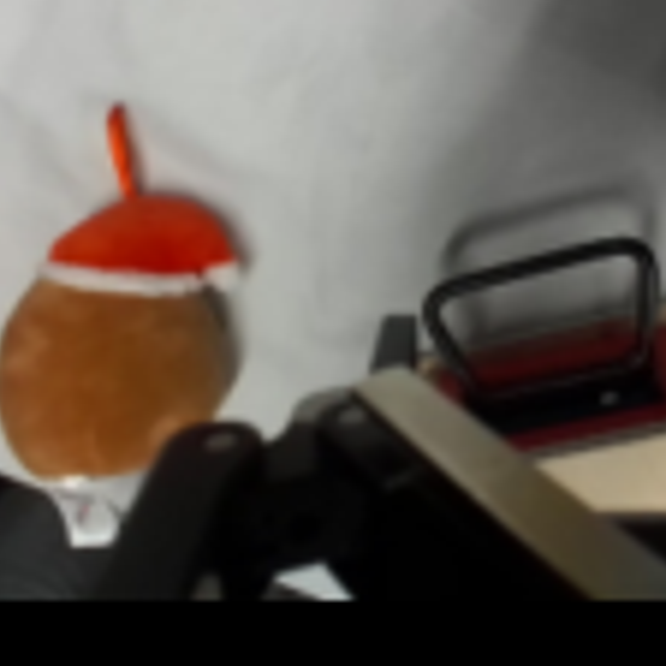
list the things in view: plush toy, black handle on a dark red object, gripper, pale surface
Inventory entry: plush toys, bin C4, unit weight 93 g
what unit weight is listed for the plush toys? 93 g
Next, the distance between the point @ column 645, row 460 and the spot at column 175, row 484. Best guess: 8.6 inches.
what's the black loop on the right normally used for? gripping and pulling or lifting
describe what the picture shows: A wrist camera view past a dark gripper shows a brown plush toy with a red top and white trim on a pale surface, next to a dark red object with a black handle.
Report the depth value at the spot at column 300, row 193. It's roughly 14.0 inches from the lens.
